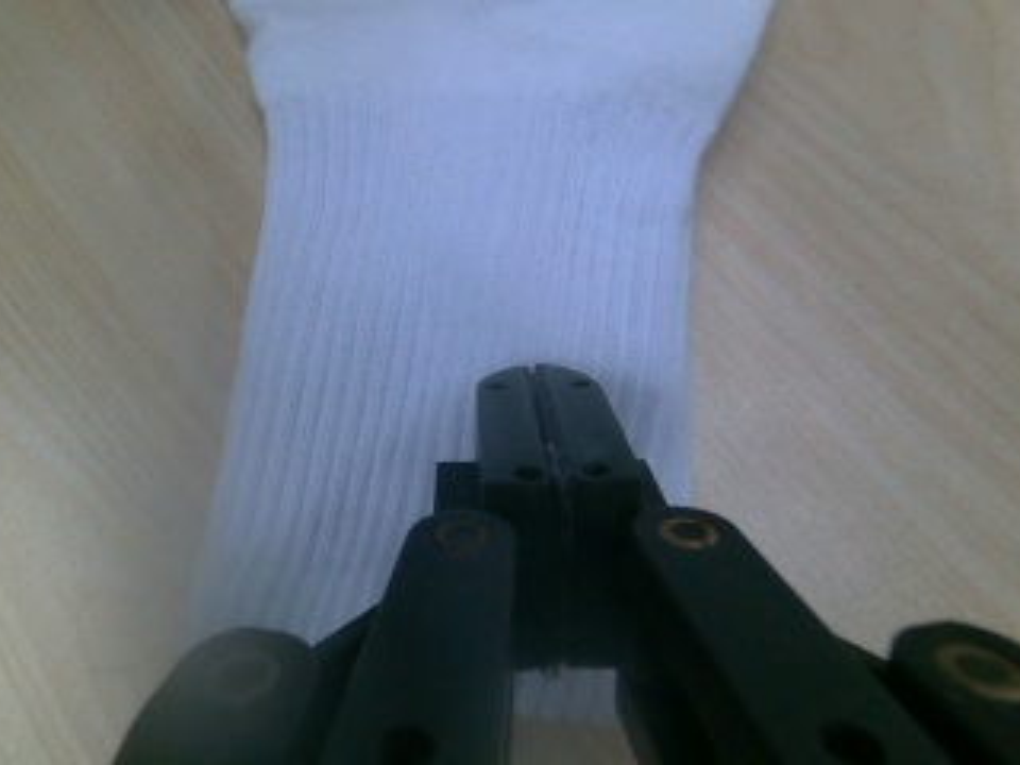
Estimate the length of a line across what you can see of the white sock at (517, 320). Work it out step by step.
True size ≈ 7.6 cm
Endpoints: (249, 303), (688, 332)
Size in the image = √((688 - 249)² + (332 - 303)²) = 440 px
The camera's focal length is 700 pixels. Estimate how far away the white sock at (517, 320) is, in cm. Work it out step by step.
Distance from the camera = focal length × true size / size in the image = 700 × 7.6 / 440 = 12.1 cm
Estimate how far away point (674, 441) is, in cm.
11.1
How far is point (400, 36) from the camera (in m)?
0.125
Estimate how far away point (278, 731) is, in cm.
4.6
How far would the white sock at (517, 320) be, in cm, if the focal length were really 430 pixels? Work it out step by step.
Distance from the camera = focal length × true size / size in the image = 430 × 7.6 / 440 = 7.4 cm
